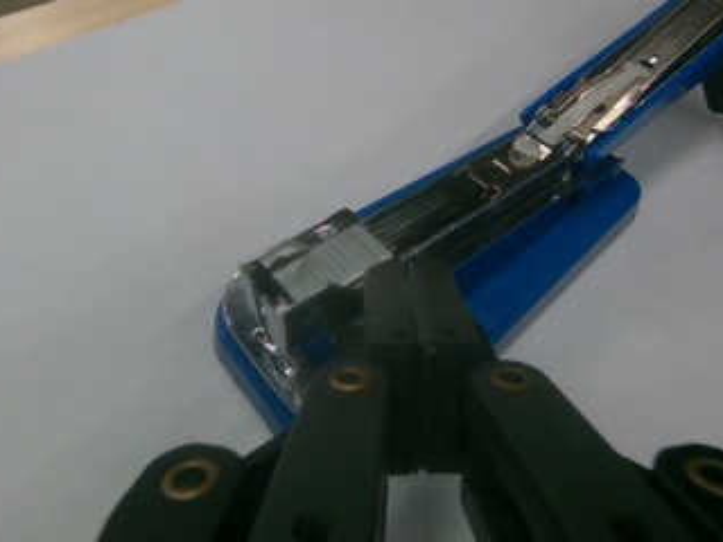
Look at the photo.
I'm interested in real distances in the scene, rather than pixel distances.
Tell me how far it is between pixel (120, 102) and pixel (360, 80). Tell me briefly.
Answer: I get 9.8 centimeters.
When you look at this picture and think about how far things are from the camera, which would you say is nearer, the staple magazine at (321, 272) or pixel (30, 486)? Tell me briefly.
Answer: That's the staple magazine at (321, 272).
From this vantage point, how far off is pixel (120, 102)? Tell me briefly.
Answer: The camera is 19.6 centimeters from pixel (120, 102).
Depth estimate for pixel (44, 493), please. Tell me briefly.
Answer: Roughly 10.6 centimeters from the viewpoint.
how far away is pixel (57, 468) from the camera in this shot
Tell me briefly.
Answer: I'd estimate 11.0 centimeters.
